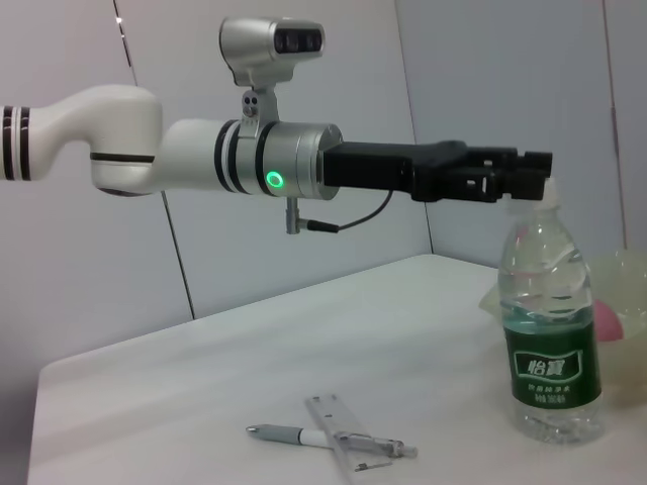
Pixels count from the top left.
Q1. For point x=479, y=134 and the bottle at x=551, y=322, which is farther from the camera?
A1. point x=479, y=134

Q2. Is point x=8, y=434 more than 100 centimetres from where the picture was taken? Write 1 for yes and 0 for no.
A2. 0

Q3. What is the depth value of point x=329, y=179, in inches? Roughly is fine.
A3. 18 inches

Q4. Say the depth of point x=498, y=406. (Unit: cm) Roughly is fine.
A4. 49 centimetres

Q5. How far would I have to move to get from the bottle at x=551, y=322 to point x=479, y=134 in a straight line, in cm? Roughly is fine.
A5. 47 centimetres

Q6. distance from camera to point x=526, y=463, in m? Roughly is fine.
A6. 0.41 metres

